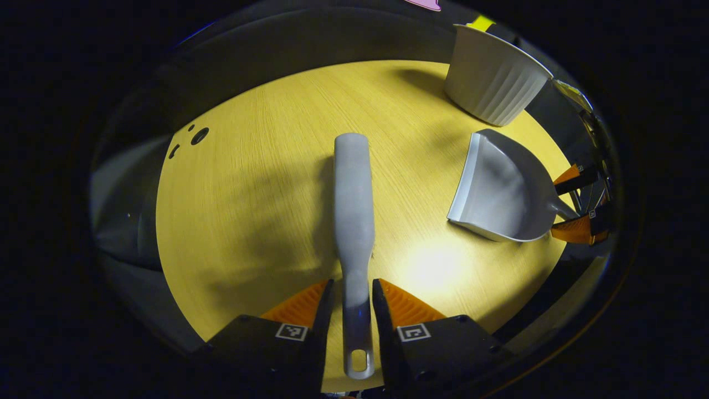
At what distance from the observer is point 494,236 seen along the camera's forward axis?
0.518 feet

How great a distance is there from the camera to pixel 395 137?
221 millimetres

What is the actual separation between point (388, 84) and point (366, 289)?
386mm

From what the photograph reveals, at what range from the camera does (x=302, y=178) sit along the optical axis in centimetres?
19.4

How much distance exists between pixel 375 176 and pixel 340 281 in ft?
0.44

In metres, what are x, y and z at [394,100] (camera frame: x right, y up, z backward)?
(0.071, 0.202, -0.256)

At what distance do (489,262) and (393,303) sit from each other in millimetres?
156

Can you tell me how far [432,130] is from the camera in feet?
0.76

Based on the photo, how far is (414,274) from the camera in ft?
0.53

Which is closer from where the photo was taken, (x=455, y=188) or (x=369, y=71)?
(x=455, y=188)

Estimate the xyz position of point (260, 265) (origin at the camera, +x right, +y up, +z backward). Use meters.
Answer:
(-0.099, -0.076, -0.159)

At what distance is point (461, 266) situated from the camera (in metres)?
0.16

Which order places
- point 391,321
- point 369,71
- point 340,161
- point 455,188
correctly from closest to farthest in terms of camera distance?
1. point 391,321
2. point 340,161
3. point 455,188
4. point 369,71

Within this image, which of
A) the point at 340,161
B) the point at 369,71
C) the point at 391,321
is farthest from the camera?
the point at 369,71

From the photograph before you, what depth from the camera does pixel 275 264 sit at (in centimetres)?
16.1

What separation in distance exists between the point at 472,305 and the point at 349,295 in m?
0.16

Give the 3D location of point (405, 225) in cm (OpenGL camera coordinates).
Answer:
(5.4, -2.7, -17.8)

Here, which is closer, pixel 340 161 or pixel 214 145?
pixel 340 161

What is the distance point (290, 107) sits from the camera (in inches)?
9.43

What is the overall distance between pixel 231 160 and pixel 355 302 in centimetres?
24.9

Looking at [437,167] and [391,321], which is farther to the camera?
[437,167]

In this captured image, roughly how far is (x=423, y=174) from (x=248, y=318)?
22.7 centimetres

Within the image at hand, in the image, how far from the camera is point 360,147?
15.5 cm
